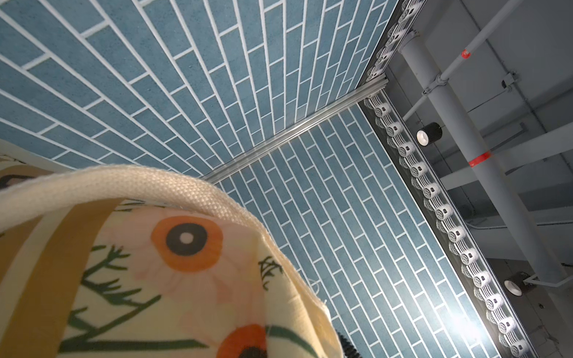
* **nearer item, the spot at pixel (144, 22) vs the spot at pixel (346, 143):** The spot at pixel (144, 22)
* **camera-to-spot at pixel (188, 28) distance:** 0.38 m
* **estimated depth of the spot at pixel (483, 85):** 2.44 m
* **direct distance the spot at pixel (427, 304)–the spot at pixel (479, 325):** 0.18 m
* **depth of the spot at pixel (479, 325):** 0.76 m
